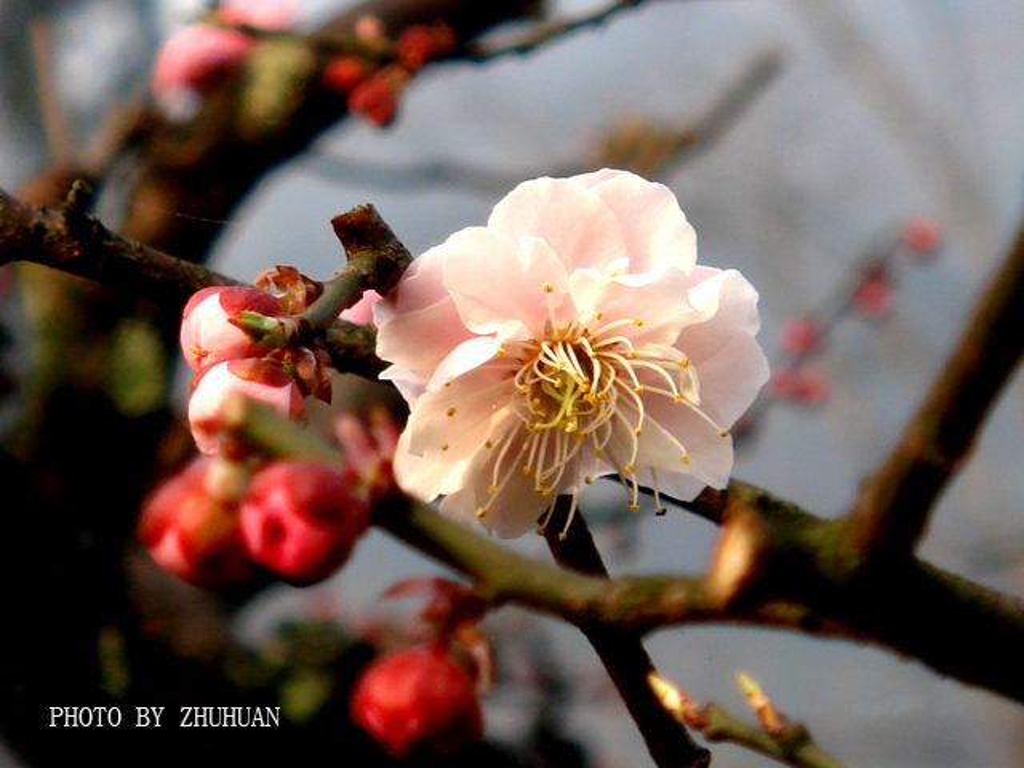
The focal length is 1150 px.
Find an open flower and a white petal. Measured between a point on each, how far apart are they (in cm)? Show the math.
Open flower: pixel (568, 352), depth ≈ 8.7 cm
White petal: pixel (562, 221), depth ≈ 8.2 cm
Difference in the image plane ≈ 0.9 cm
Depth difference = 8.7 − 8.2 = 0.5 cm
Straight-line distance = √(difference in the image plane² + depth difference²) = √(0.9² + 0.5²) = 1.0 cm
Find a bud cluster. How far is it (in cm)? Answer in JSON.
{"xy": [245, 485], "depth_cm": 6.3}
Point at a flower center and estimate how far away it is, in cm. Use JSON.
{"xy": [592, 408], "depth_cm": 8.6}
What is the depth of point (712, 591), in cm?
5.1
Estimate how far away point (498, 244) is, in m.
0.08
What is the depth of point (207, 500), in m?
0.07
